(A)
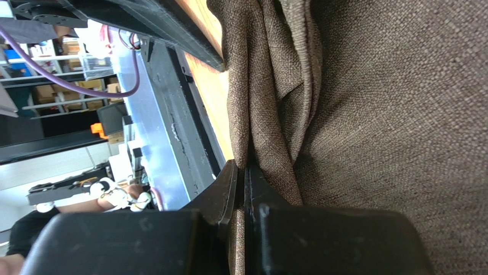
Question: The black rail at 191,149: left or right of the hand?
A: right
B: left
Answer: B

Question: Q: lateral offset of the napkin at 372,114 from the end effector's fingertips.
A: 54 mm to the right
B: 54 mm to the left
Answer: A

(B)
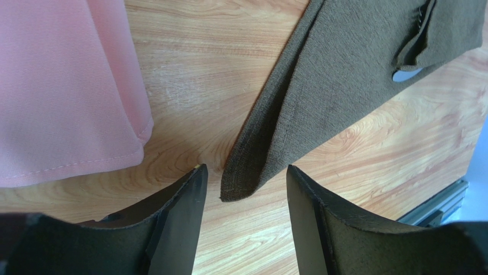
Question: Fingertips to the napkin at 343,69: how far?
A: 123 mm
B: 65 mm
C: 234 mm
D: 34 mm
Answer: A

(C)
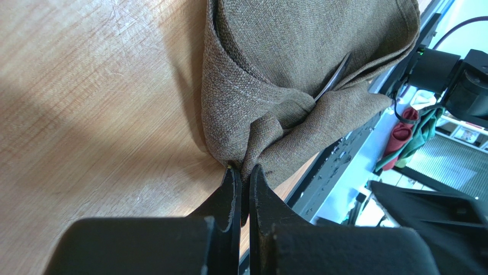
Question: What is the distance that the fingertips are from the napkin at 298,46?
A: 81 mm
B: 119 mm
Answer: A

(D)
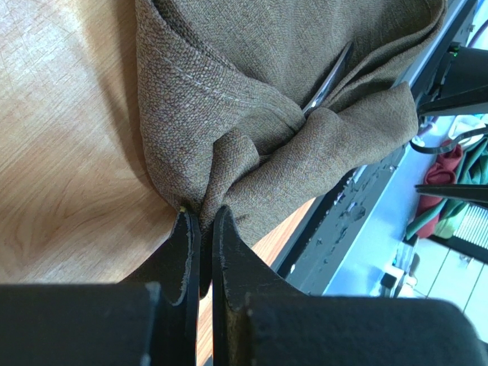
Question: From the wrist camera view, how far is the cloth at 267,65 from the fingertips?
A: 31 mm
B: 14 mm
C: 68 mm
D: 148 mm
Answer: C

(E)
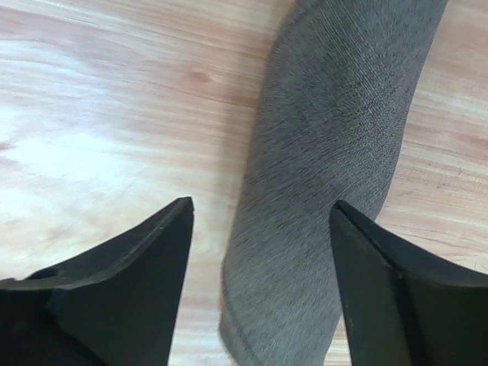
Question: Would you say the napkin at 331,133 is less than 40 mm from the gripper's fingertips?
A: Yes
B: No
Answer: B

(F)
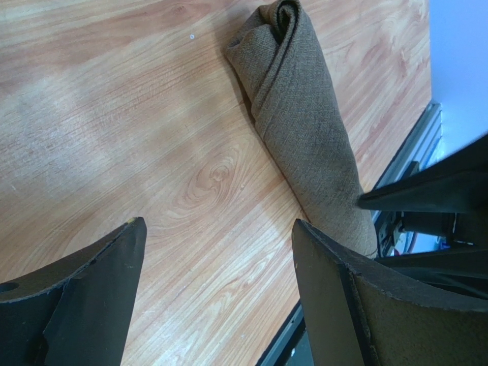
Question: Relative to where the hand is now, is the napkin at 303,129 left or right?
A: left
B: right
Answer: B

